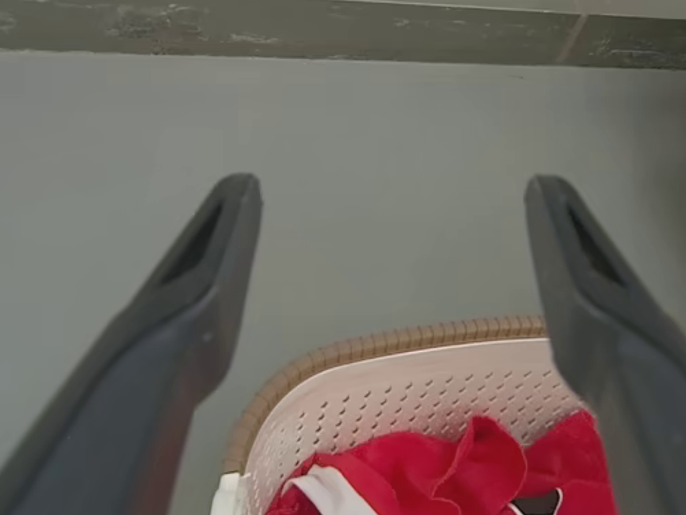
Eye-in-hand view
The offset in depth of the raised step @ (41, 19) relative to the spot at (2, 438) is one hundred thirty-nine millimetres.
The Euclidean distance from the raised step @ (41, 19) to the spot at (85, 256) measures two hundred twenty-six millimetres.
The spot at (318, 66) is at a depth of six hundred thirty-five millimetres.
The spot at (65, 459) lies at roughly sixty-nine millimetres from the camera.
Between the spot at (463, 19) and the spot at (295, 271), the distance is three hundred five millimetres.
The distance from the camera to the spot at (463, 19) is six hundred twenty-four millimetres.
